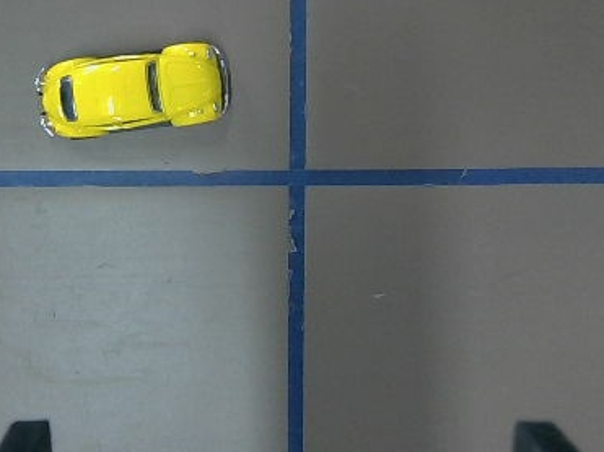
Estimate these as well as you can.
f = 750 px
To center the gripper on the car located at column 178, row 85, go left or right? Left
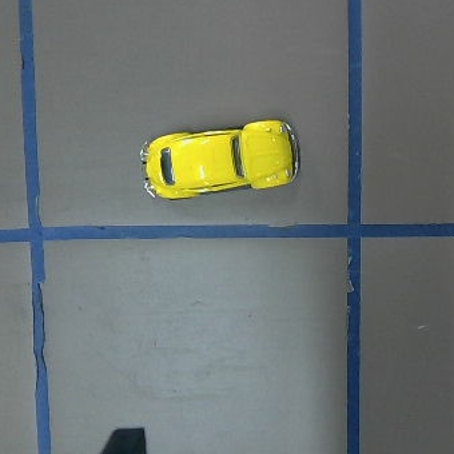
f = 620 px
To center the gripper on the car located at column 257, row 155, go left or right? Left
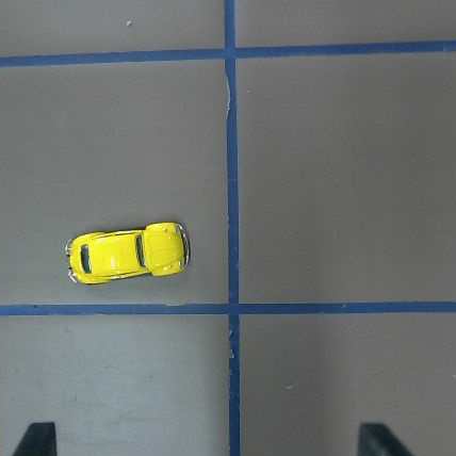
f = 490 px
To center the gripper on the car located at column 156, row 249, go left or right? Left
